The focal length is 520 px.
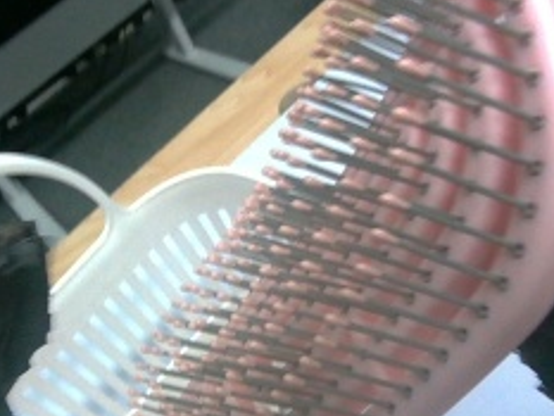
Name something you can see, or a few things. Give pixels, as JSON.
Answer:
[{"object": "hairbrush", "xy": [388, 238]}]

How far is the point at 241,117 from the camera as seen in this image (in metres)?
0.412

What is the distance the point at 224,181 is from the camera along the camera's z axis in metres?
0.180

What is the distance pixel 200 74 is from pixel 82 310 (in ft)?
5.355

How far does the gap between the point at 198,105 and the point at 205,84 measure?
102mm

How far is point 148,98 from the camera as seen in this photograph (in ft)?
5.715

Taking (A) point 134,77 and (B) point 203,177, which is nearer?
(B) point 203,177

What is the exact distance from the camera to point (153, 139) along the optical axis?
5.146 ft

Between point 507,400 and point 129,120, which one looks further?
point 129,120

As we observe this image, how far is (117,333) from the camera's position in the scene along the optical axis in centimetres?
18.7

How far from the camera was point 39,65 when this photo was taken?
4.953 ft

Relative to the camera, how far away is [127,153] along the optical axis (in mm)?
1563

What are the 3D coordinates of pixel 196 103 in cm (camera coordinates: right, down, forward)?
(-25.7, -32.7, 161.7)

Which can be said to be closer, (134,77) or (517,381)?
(517,381)

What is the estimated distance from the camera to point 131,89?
5.978 ft

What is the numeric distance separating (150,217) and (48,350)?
0.190ft

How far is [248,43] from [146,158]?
55.8 cm

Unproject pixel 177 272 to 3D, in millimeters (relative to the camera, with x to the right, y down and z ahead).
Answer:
(-40, 25, 200)
